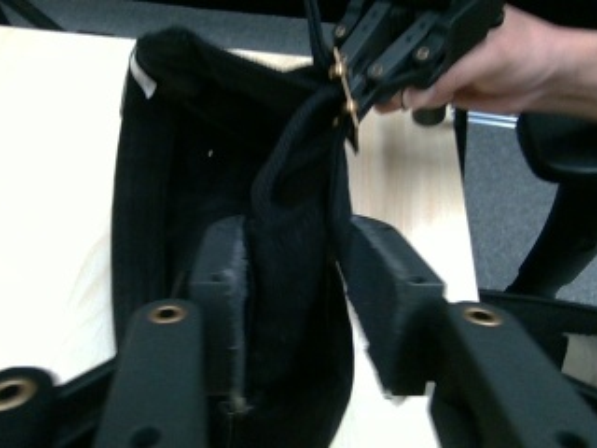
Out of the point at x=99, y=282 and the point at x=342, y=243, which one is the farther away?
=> point at x=99, y=282
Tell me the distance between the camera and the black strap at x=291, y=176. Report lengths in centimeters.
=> 13.8
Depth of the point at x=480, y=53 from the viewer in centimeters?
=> 25.2
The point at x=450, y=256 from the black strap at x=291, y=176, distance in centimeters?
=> 20.3
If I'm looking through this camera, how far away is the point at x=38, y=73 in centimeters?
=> 37.2
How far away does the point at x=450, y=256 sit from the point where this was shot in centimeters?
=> 30.2
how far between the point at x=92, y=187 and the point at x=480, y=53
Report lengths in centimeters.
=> 28.7
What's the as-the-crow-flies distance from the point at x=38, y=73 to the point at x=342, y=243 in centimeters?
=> 39.4
